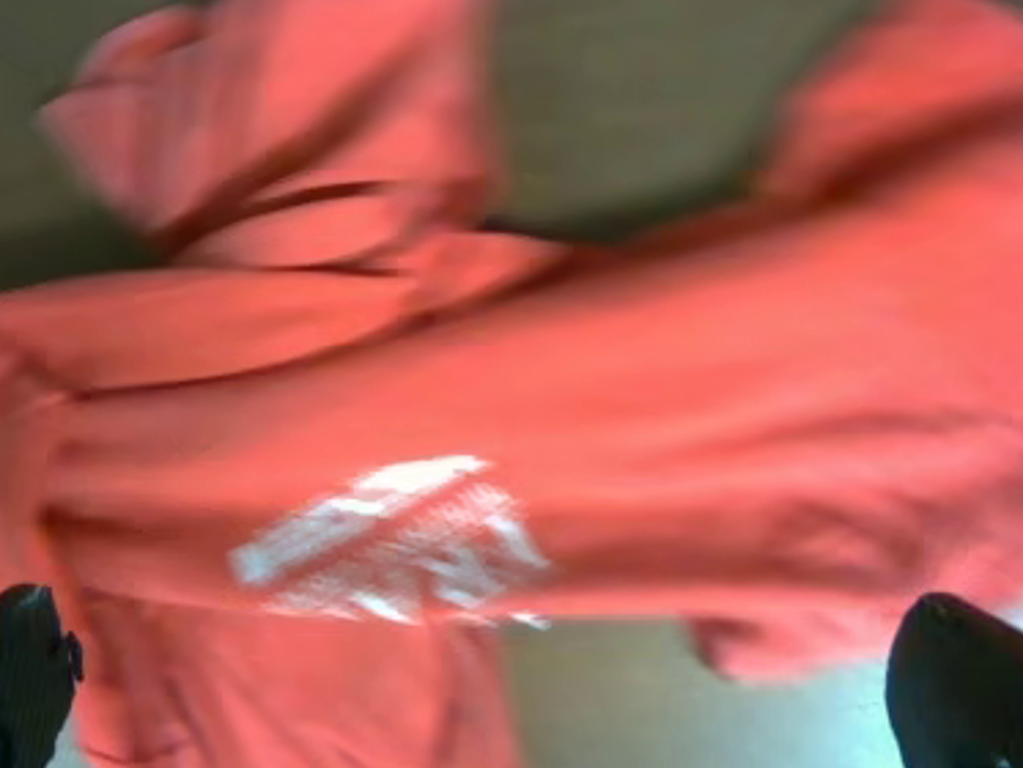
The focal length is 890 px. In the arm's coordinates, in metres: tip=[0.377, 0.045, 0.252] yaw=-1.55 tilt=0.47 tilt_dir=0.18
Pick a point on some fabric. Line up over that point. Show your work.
Fabric: pixel (360, 437)
Going straight down, the gripper lands at: (531, 431)
Gap right in the picture ≈ -0.062 m
Gap up in the picture ≈ -0.003 m
Picture right, in the arm's axes = (cos(yaw), sin(yaw)) = (cos(-1.55), sin(-1.55)) = (0.021, -1.000)
Picture up, in the arm's axes = (-sin(yaw), cos(yaw)) = (1.000, 0.021)
Move = gap right × picture right + gap up × picture up = -0.062 × (0.021, -1.000) + (-0.003) × (1.000, 0.021) = (-0.004, 0.062) m
Goal = tip + move = (0.377, 0.045) + (-0.004, 0.062) = (0.373, 0.107) m
Distance to move = √((-0.004)² + 0.062²) = 0.062 m
Lined up already (within 0.02 m)? 0.062 ≥ 0.02, so no
